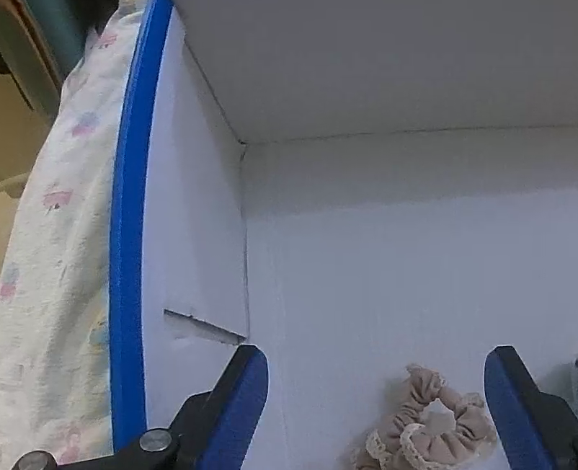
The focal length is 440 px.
In terms of distance to the camera, which is greater: the surface at x=337, y=138 or the surface at x=367, y=8?
Answer:
surface at x=337, y=138
From where this photo was taken, how far away is the surface at x=174, y=17 in meters? Digits only.
Answer:
0.145
depth from camera for the surface at x=218, y=66
Answer in meters. Digits only.
Answer:
0.180
Depth estimate for the surface at x=205, y=241, please. Answer in meters. Digits only.
Answer:
0.173
Range to the surface at x=125, y=366 in meters? Digits only.
Answer:
0.102
need distance the surface at x=337, y=138 to the surface at x=470, y=412
Answer in meters. Digits only.
Answer:
0.156
